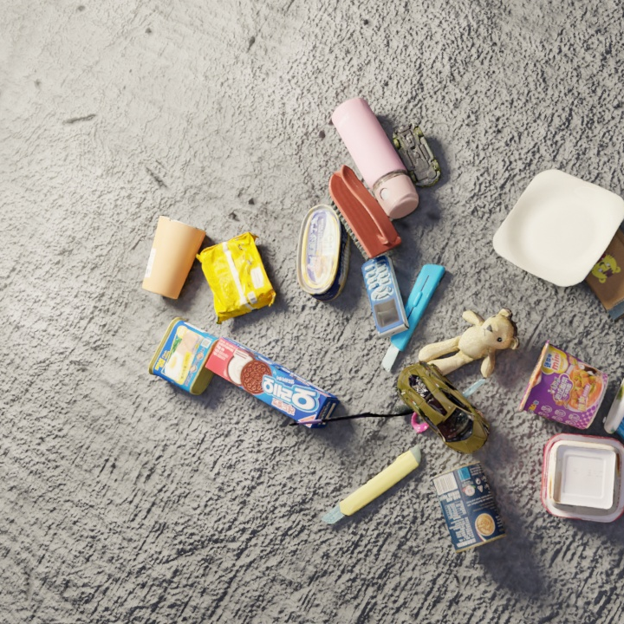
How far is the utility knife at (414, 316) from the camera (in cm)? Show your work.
Opposite edges: (436, 264), (383, 368)
Physical size across the view ≈ 17.9 cm
Apparent size = √((436 − 383)² + (368 − 264)²) = 117 px
Focal length ≈ 800 px
Depth = focal length × physical size / apparent size = 800 × 17.9 / 117 = 122.4 cm
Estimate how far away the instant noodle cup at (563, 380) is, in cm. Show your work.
Opposite edges: (531, 374), (601, 403)
Physical size across the view ≈ 10.5 cm
Apparent size = √((601 − 531)² + (403 − 374)²) = 76 px
Depth = focal length × physical size / apparent size = 800 × 10.5 / 76 = 110.5 cm
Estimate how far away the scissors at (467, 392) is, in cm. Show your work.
Opposite edges: (411, 423), (486, 382)
Physical size across the view ≈ 12.7 cm
Apparent size = √((486 − 411)² + (423 − 382)²) = 85 px
Depth = focal length × physical size / apparent size = 800 × 12.7 / 85 = 119.5 cm
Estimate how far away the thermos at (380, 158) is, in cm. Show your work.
Opposite edges: (346, 100), (406, 216)
Physical size across the view ≈ 20.7 cm
Apparent size = √((406 − 346)² + (216 − 100)²) = 131 px
Depth = focal length × physical size / apparent size = 800 × 20.7 / 131 = 126.4 cm
